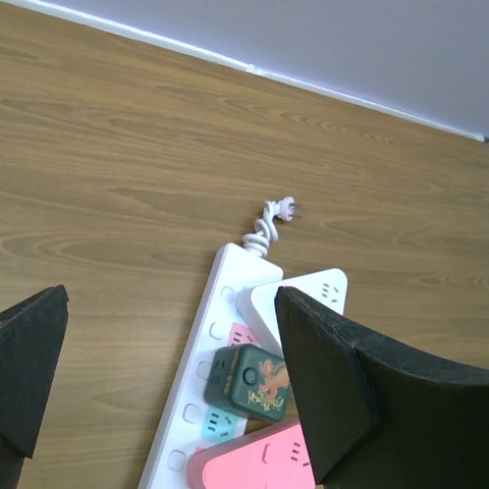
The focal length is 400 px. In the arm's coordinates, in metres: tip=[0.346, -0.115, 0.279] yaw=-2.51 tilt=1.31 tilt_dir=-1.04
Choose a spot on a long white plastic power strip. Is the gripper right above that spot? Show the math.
Long white plastic power strip: pixel (192, 425)
Going straight down, the gripper lands at: (82, 370)
Error right in the image ~ 0.101 m
Error up in the image ~ -0.049 m
Image right, in the arm's axes = (cos(yaw), sin(yaw)) = (cos(-2.51), sin(-2.51)) = (-0.807, -0.590)
Image up, in the arm's axes = (-sin(yaw), cos(yaw)) = (0.590, -0.807)
Move = error right * image right + error up * image up = 0.101 * (-0.807, -0.590) + (-0.049) * (0.590, -0.807) = (-0.110, -0.020) m
Target = tip + move = (0.346, -0.115) + (-0.110, -0.020) = (0.236, -0.135) m
Length of the move = sqrt((-0.110)**2 + (-0.020)**2) = 0.112 m
Lined up (within 0.02 m)? 0.112 >= 0.02, so no
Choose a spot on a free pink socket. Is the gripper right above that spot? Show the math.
Free pink socket: pixel (269, 457)
Going straight down, the gripper lands at: (82, 370)
Error right in the image ~ 0.164 m
Error up in the image ~ -0.076 m
Image right, in the arm's axes = (cos(yaw), sin(yaw)) = (cos(-2.51), sin(-2.51)) = (-0.807, -0.590)
Image up, in the arm's axes = (-sin(yaw), cos(yaw)) = (0.590, -0.807)
Move = error right * image right + error up * image up = 0.164 * (-0.807, -0.590) + (-0.076) * (0.590, -0.807) = (-0.177, -0.035) m
Target = tip + move = (0.346, -0.115) + (-0.177, -0.035) = (0.169, -0.150) m
Length of the move = sqrt((-0.177)**2 + (-0.035)**2) = 0.180 m
Lined up (within 0.02 m)? 0.180 >= 0.02, so no
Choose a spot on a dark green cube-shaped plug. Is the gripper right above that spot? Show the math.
Dark green cube-shaped plug: pixel (249, 377)
Going straight down, the gripper lands at: (82, 370)
Error right in the image ~ 0.129 m
Error up in the image ~ -0.010 m
Image right, in the arm's axes = (cos(yaw), sin(yaw)) = (cos(-2.51), sin(-2.51)) = (-0.807, -0.590)
Image up, in the arm's axes = (-sin(yaw), cos(yaw)) = (0.590, -0.807)
Move = error right * image right + error up * image up = 0.129 * (-0.807, -0.590) + (-0.010) * (0.590, -0.807) = (-0.110, -0.068) m
Target = tip + move = (0.346, -0.115) + (-0.110, -0.068) = (0.236, -0.183) m
Length of the move = sqrt((-0.110)**2 + (-0.068)**2) = 0.129 m
Lined up (within 0.02 m)? 0.129 >= 0.02, so no
